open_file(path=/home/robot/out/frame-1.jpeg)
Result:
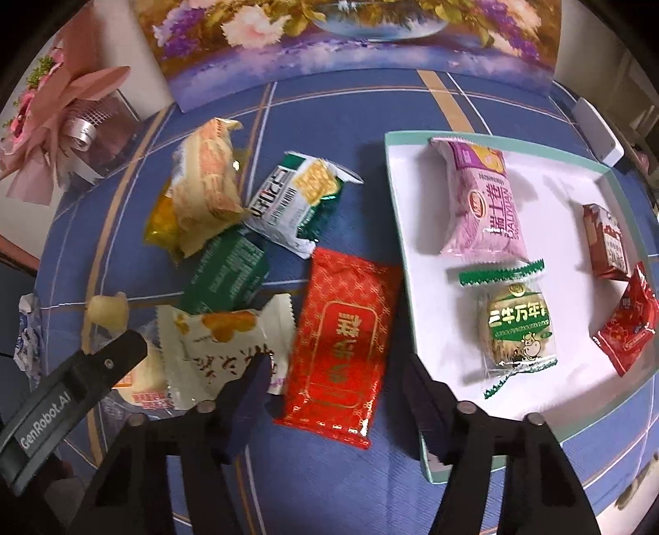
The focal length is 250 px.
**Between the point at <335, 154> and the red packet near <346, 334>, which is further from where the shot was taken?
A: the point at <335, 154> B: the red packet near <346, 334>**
A

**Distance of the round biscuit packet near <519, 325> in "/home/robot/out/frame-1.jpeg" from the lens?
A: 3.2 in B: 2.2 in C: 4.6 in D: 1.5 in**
C

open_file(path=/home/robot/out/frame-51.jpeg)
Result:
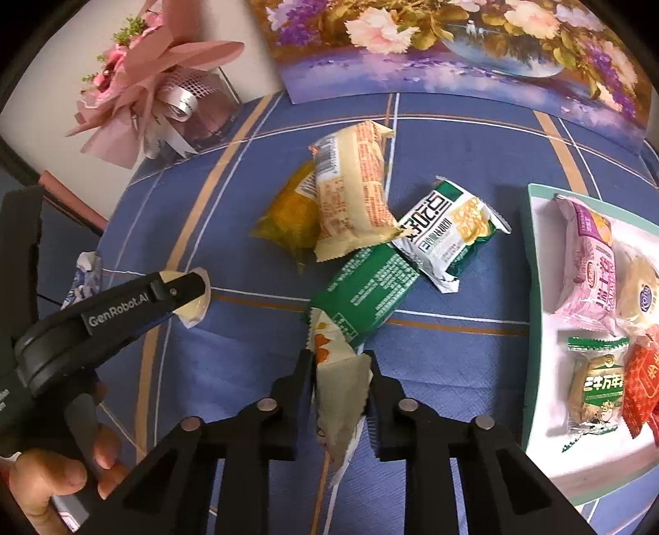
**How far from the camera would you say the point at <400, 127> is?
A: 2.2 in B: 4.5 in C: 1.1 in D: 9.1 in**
D

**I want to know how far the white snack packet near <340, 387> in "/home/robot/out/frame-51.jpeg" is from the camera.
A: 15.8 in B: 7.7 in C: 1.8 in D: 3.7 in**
D

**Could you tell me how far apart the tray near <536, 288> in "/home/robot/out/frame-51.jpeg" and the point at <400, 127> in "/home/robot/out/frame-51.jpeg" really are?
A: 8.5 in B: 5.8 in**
A

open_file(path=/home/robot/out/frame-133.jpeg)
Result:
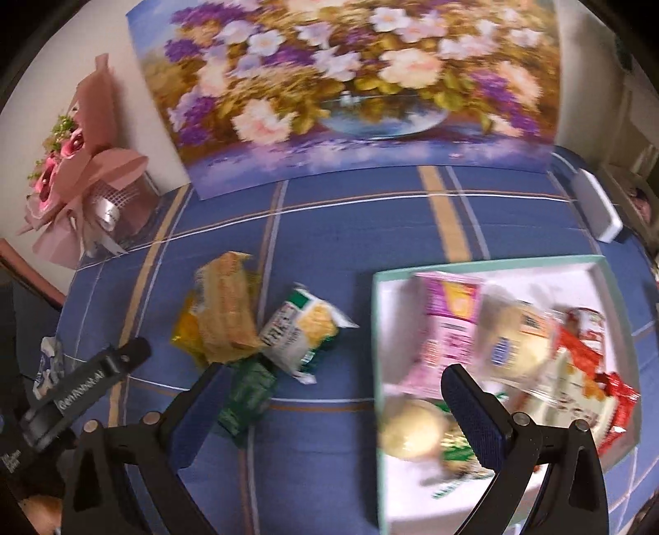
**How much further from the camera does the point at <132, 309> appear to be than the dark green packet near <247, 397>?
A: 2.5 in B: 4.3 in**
B

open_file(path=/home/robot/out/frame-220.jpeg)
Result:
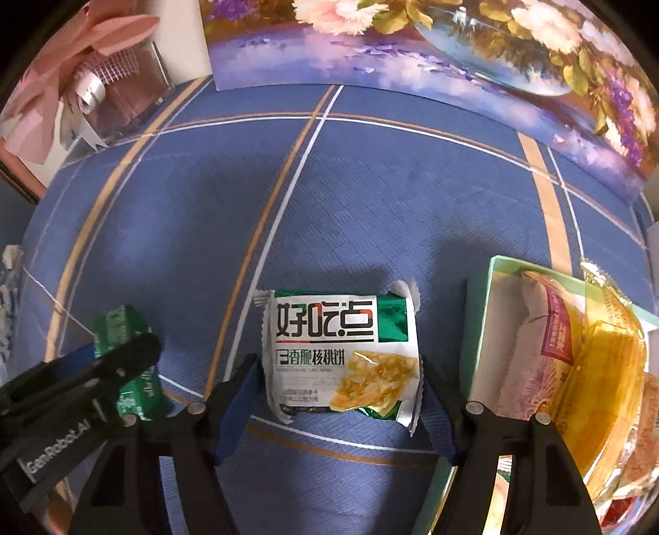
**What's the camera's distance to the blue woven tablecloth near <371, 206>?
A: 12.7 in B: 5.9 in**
B

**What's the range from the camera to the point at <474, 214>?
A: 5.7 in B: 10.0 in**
A

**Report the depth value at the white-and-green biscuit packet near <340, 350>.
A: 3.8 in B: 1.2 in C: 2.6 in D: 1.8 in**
A

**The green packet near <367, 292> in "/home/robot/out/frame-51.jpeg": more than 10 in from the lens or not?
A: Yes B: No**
B

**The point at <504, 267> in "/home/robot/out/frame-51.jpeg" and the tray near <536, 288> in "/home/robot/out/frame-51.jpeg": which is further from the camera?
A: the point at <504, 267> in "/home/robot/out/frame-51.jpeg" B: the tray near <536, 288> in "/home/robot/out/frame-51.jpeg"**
A

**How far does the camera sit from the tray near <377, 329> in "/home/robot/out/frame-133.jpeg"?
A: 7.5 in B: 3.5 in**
A

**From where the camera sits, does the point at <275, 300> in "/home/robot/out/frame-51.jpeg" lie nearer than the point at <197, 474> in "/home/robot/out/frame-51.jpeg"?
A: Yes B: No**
B

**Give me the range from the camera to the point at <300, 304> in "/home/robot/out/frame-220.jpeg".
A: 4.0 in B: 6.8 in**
A

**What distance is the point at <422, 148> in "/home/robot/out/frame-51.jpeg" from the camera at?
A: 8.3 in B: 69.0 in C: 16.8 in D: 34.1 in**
A

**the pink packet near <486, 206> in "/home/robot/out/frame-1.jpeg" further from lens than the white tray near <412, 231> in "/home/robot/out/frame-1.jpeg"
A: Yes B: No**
B

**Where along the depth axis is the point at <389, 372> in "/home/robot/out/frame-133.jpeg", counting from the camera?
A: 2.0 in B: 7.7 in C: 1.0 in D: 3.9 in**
B

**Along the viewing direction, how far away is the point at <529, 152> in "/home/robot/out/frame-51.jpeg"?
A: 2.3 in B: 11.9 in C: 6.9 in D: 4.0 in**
C

